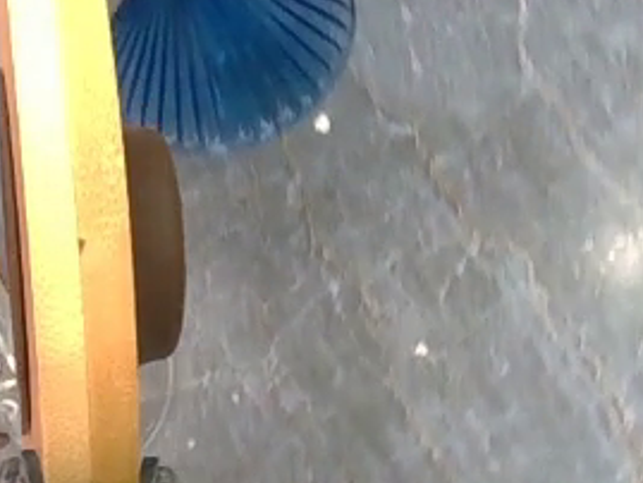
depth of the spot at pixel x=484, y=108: 407 millimeters
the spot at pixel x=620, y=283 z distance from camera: 379 millimeters
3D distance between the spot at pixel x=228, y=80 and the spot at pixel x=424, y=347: 123 millimeters
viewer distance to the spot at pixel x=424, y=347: 391 millimeters
